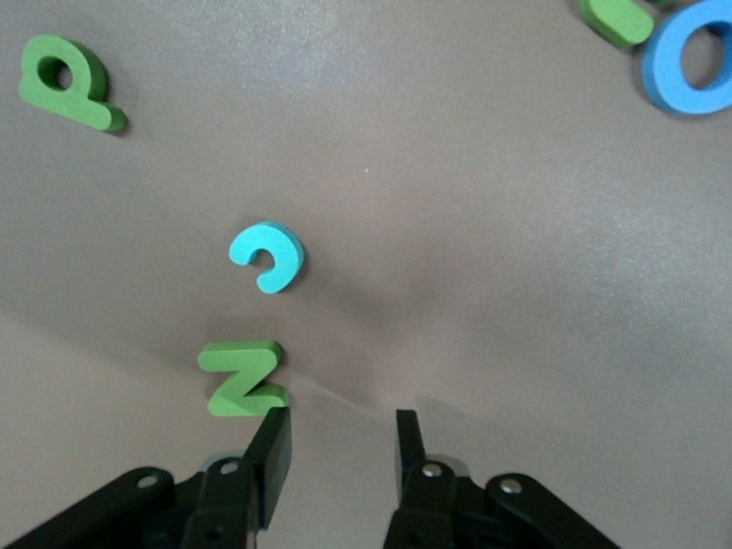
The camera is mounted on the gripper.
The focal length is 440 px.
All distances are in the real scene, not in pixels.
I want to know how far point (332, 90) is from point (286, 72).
approx. 1.6 cm

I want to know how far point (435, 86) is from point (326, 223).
approx. 5.9 cm

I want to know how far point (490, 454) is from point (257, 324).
approx. 11.0 cm

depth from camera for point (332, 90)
approx. 14.8 cm

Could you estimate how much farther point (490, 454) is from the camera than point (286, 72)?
approx. 3.7 cm

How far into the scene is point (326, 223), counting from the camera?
approx. 16.1 cm

